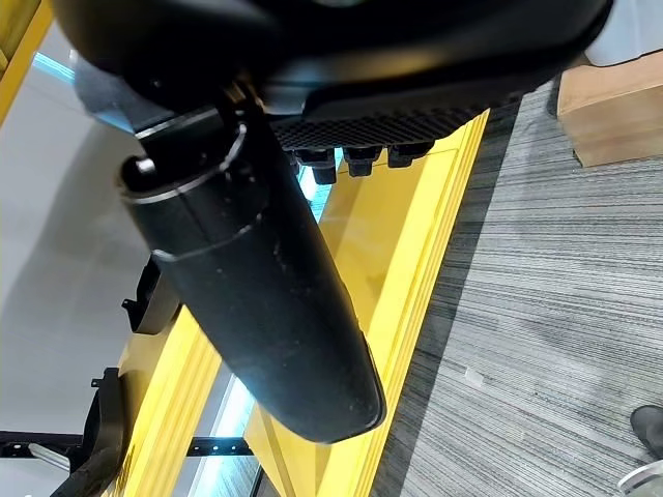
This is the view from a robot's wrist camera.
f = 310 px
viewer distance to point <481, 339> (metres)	0.65
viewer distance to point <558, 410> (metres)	0.51
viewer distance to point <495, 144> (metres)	0.77
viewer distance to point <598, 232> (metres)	0.55
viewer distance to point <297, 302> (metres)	0.06
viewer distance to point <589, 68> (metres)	0.45
